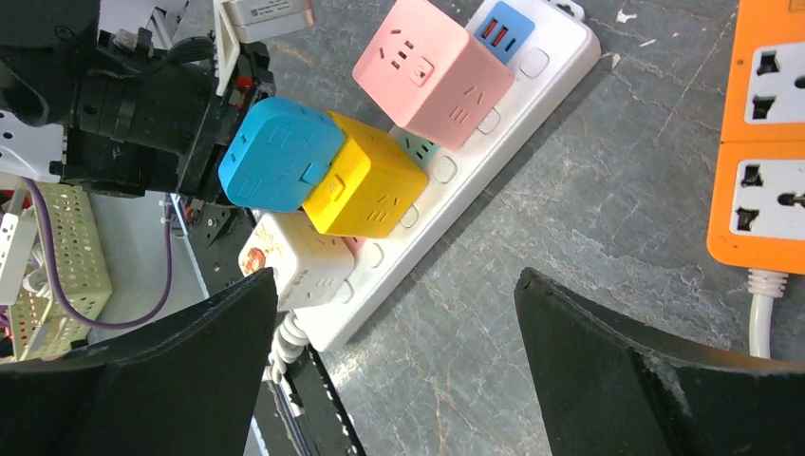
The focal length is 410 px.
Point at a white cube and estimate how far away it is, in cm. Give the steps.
Location: (308, 256)
Edge pixels: (252, 232), (335, 293)
Span in the image = sqrt((335 - 252)^2 + (293 - 232)^2) = 103 px
Physical span: about 7.6 cm
Distance = focal length * physical span / span in the image = 410 * 7.6 / 103 = 30.3 cm
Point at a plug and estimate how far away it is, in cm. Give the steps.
Location: (286, 144)
Edge pixels: (236, 135), (320, 180)
Span in the image = sqrt((320 - 236)^2 + (180 - 135)^2) = 95 px
Physical span: about 5.5 cm
Distance = focal length * physical span / span in the image = 410 * 5.5 / 95 = 23.7 cm
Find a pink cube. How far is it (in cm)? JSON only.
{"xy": [428, 73], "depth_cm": 21.1}
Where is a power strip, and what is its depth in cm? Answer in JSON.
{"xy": [557, 56], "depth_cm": 23.3}
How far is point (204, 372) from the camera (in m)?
0.093
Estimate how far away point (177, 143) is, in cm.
24.6
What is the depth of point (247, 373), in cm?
11.8
